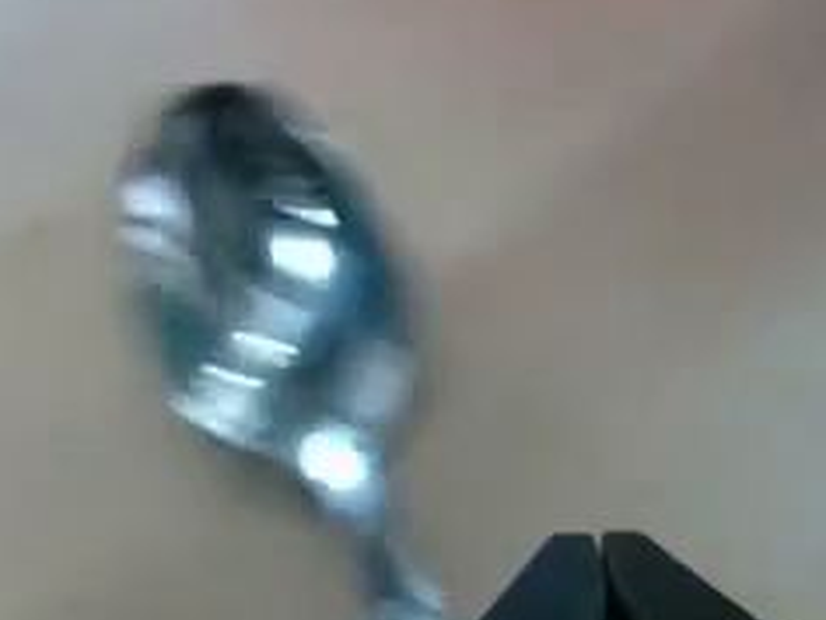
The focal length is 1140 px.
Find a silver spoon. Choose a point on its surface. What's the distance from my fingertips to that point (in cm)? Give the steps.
Where the fingertips would meet: at (610, 590), depth ~ 11.0 cm
Silver spoon: at (253, 243), depth ~ 15.0 cm
Ahead = object depth - fingertip depth = 15.0 - 11.0 = 4.0 cm
Right of the fingertips ~ -4.3 cm
Down from the fingertips ~ -3.9 cm
Straight-line distance = sqrt(ahead**2 + right**2 + down**2) = sqrt(4.0**2 + (-4.3)**2 + (-3.9)**2) = 7.0 cm
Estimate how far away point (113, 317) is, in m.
0.154
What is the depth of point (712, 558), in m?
0.151
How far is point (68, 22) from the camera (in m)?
0.164
